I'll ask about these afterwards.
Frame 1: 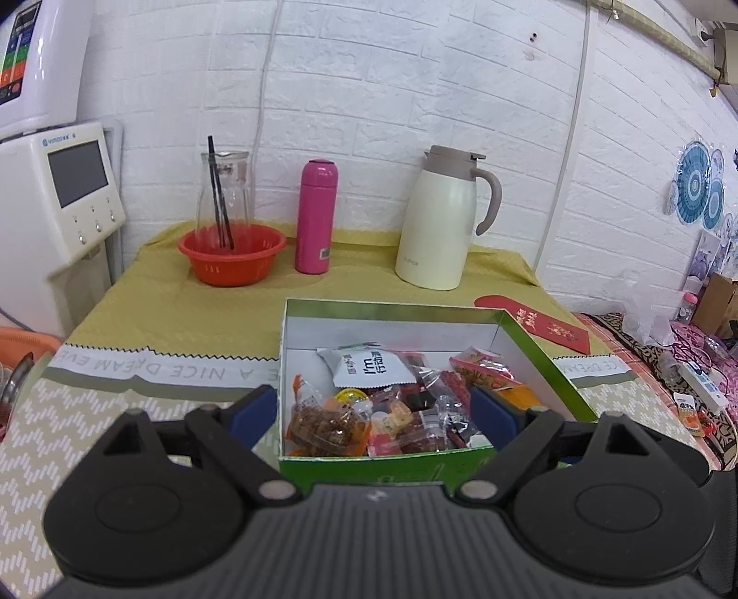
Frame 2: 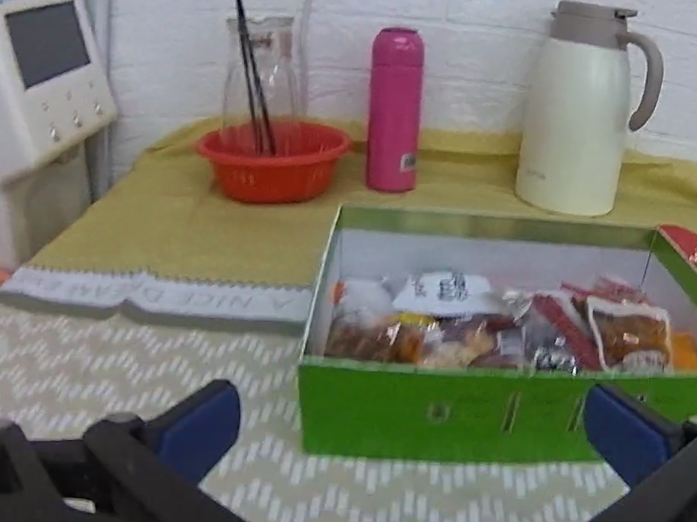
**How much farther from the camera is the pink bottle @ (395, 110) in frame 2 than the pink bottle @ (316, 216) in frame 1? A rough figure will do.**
10 cm.

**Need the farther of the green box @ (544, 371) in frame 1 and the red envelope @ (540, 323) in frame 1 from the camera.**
The red envelope.

